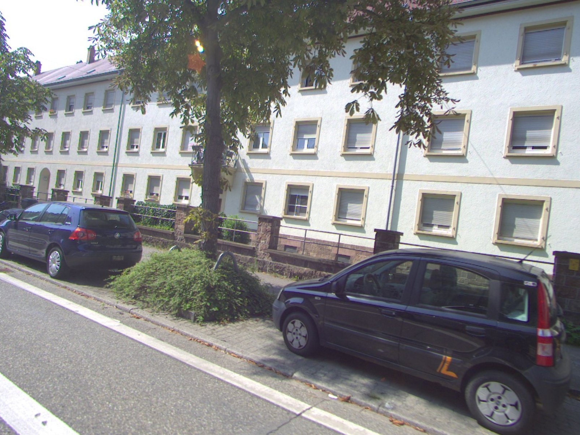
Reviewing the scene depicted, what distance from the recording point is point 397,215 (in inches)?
572

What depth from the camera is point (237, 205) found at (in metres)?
19.0

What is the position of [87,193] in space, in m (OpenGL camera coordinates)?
(-15.14, 1.73, -26.86)

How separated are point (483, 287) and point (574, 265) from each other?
15.8ft

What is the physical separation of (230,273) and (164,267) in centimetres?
112

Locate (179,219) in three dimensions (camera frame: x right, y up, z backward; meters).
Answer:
(-3.87, -0.07, -12.55)

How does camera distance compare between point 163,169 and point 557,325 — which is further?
point 163,169

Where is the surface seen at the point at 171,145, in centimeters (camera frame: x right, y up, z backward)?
(-730, 429, -2225)

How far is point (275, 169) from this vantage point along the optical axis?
705 inches

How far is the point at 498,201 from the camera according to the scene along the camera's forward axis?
12.7 metres

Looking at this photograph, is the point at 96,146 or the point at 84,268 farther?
the point at 96,146

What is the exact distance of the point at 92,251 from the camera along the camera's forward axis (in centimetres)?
702

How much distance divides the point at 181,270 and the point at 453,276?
13.9 feet

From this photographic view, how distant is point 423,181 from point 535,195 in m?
3.75

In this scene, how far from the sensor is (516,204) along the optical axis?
41.2 feet

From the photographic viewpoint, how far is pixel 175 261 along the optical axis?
629cm

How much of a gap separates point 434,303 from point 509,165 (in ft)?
36.0

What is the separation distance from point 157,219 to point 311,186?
695 cm

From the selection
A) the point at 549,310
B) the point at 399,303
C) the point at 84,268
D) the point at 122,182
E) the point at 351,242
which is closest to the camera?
the point at 549,310

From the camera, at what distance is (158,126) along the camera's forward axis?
2308cm

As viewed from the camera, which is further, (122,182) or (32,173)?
(32,173)

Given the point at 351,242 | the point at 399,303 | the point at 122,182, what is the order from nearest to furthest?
1. the point at 399,303
2. the point at 351,242
3. the point at 122,182

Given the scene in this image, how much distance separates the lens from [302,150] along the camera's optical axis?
57.2ft
